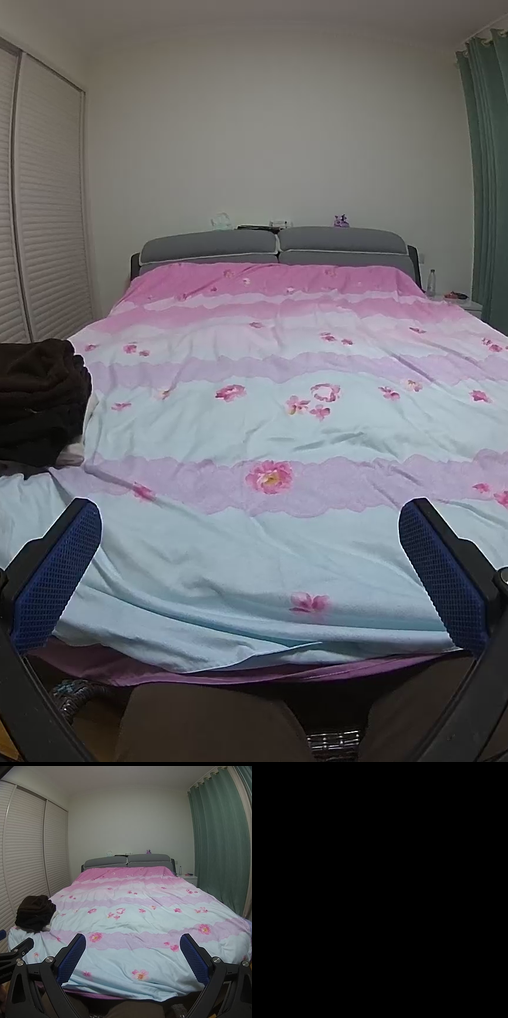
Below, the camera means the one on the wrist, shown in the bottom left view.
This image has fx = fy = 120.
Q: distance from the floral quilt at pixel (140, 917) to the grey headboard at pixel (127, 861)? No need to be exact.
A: 183 cm
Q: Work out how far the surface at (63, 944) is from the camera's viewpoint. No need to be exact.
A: 48 cm
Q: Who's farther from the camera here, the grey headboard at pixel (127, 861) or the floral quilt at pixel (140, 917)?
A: The grey headboard
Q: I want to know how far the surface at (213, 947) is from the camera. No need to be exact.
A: 40 cm
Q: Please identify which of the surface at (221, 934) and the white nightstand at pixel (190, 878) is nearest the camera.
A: The surface at (221, 934)
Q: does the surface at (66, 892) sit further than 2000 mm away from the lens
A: Nope
